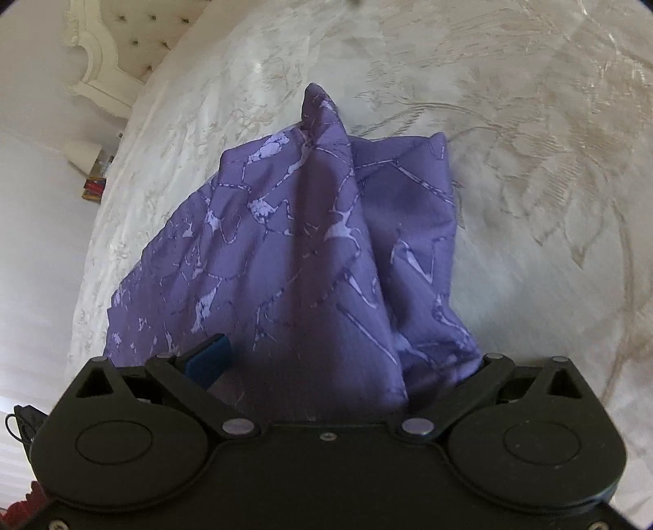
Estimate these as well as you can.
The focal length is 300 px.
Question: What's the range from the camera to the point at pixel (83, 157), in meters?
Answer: 1.293 m

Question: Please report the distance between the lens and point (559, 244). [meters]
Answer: 0.084 m

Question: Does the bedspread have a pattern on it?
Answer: Yes, it does.

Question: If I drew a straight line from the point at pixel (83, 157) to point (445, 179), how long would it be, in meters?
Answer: 2.082 m

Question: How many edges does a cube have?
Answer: A cube has twelve edges.

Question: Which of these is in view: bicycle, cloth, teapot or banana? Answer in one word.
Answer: Cloth

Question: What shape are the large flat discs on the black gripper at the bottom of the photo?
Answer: The large flat discs on the gripper are round.

